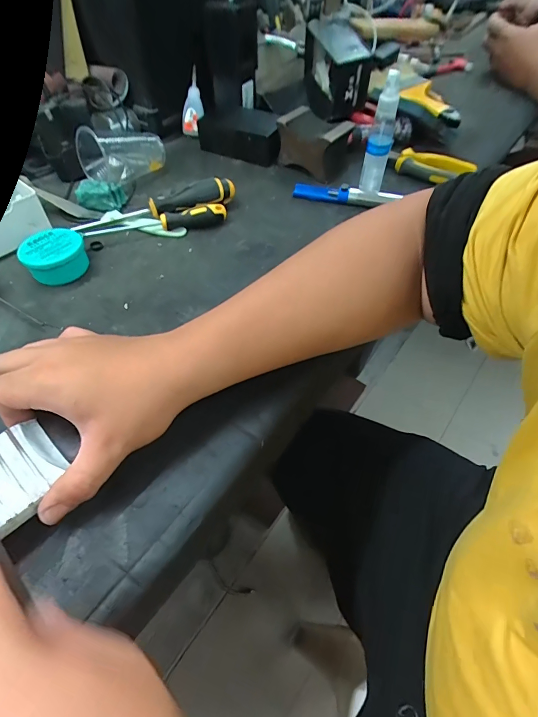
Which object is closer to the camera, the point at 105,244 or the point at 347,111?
the point at 105,244

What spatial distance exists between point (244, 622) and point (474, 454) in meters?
0.76

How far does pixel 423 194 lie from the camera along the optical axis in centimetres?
32.0

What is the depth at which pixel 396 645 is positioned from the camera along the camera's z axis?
1.481ft

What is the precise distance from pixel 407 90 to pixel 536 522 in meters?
0.70

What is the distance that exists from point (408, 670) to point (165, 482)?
0.40 meters

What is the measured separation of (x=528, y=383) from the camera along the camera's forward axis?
0.26 m

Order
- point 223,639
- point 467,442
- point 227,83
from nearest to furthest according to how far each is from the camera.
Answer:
point 227,83
point 223,639
point 467,442

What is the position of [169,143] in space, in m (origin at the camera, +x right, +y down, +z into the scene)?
(-0.154, -0.332, 0.570)

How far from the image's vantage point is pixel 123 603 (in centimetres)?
23.0

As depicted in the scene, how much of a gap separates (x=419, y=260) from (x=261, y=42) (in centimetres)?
68.9

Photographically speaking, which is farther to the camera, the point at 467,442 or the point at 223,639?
the point at 467,442

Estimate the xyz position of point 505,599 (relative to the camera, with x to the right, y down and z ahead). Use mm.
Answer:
(163, 166, 255)

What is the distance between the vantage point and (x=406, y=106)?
21.42 inches

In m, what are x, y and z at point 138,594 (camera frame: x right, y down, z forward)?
(-0.083, 0.149, 0.234)

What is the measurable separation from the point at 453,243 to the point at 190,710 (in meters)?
0.94

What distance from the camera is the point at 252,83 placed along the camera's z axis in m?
0.58

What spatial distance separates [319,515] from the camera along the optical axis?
528 mm

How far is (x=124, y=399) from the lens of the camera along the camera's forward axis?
0.25m

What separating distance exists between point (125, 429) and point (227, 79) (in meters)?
0.57

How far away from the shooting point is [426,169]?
1.679 ft

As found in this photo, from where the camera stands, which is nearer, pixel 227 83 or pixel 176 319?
pixel 176 319

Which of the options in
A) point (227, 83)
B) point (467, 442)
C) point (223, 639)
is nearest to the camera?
point (227, 83)
